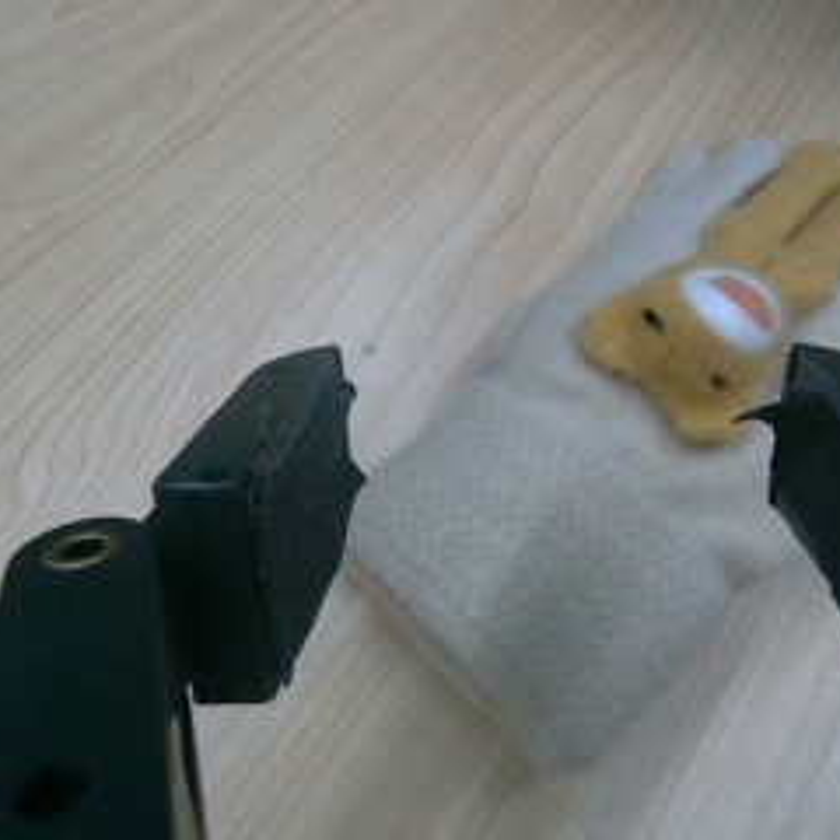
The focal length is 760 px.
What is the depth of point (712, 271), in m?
0.16
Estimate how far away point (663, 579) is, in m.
0.15
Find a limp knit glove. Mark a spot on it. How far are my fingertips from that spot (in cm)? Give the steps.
Where the fingertips would meet: pixel (548, 387), depth ≈ 10.8 cm
Limp knit glove: pixel (561, 533), depth ≈ 15.0 cm
Forward = object depth - fingertip depth = 15.0 - 10.8 = 4.2 cm
Right of the fingertips ≈ 0.4 cm
Down from the fingertips ≈ 2.7 cm
Distance = √(forward² + right² + down²) = √(4.2² + 0.4² + 2.7²) = 5.0 cm
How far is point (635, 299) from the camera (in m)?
0.16
